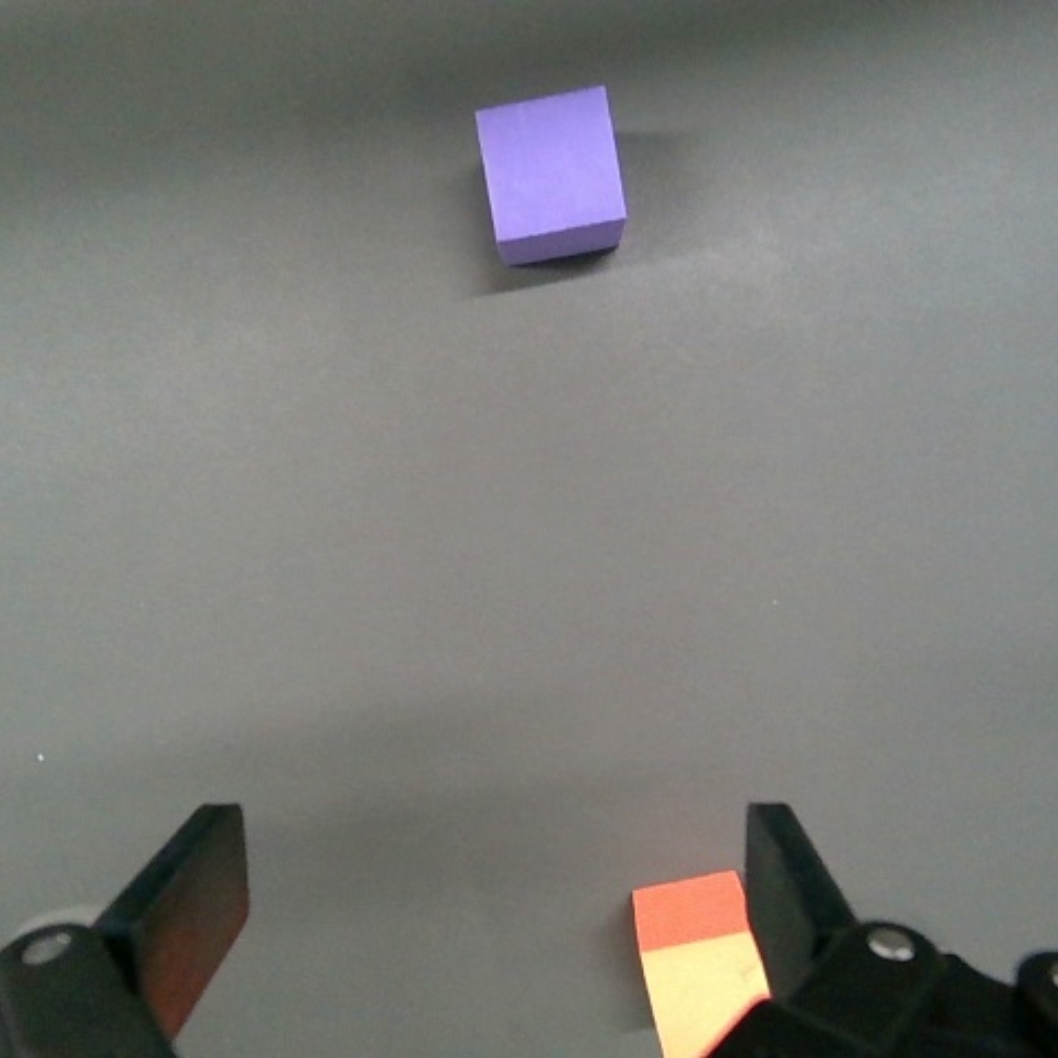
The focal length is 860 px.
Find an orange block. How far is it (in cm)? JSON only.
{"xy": [702, 964], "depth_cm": 42.7}
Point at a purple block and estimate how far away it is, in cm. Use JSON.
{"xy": [545, 148], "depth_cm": 39.1}
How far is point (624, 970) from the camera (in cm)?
49.0
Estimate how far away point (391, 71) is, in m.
0.448
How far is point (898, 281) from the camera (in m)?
0.446
